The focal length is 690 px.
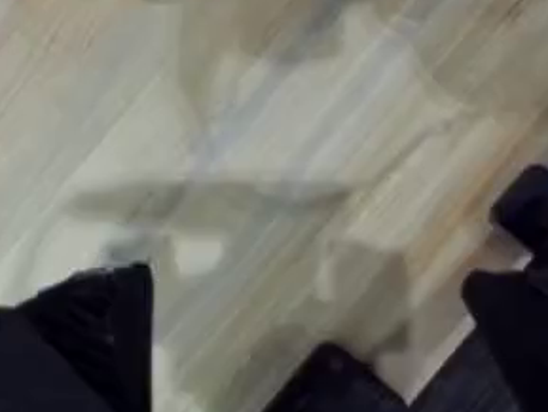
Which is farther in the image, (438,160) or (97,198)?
(438,160)

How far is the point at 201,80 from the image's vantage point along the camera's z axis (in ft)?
1.505

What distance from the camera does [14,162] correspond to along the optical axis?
43.7 centimetres

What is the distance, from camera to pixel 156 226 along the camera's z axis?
0.450m

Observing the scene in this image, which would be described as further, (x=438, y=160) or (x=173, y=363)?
(x=438, y=160)

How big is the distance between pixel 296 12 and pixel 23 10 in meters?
0.180

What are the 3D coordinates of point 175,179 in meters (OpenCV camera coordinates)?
(-0.065, -0.018, 0.453)

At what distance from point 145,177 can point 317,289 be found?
0.445 feet

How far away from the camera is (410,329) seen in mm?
474

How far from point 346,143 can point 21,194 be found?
217 mm

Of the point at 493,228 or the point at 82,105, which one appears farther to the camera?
the point at 493,228

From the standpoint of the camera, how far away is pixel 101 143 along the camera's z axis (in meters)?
0.446

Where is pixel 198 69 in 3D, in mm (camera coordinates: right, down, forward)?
(-51, -90, 458)

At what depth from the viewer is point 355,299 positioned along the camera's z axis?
46.9 cm

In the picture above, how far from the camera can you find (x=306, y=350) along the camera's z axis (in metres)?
0.463

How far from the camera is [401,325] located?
0.473 meters

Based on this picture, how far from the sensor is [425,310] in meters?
0.476

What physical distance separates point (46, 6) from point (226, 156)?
0.155 metres

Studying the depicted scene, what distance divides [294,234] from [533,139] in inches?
6.62

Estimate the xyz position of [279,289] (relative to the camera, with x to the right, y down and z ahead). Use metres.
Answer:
(0.003, 0.055, 0.461)
